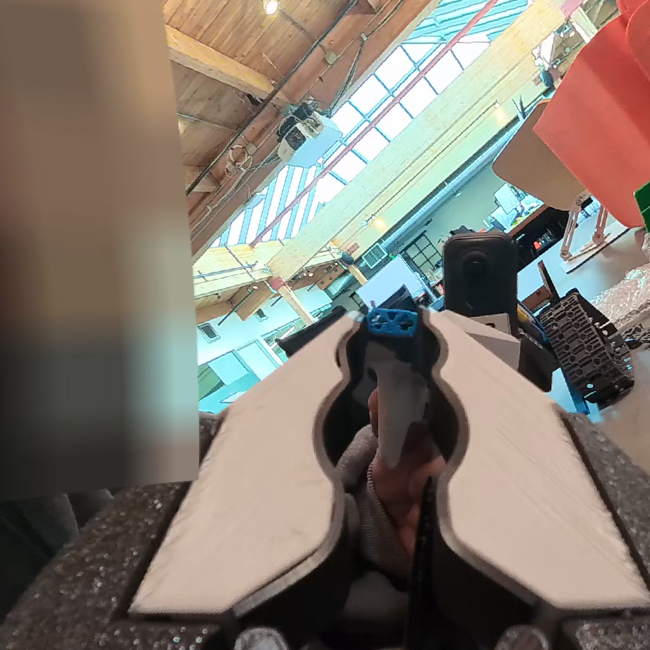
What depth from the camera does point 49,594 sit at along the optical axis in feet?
0.223

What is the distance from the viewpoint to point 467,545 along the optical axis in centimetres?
6.6

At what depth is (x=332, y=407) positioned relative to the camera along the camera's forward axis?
9.8cm

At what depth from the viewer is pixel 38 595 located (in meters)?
0.068

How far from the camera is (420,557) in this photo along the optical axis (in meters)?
0.220

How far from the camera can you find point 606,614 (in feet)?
0.181
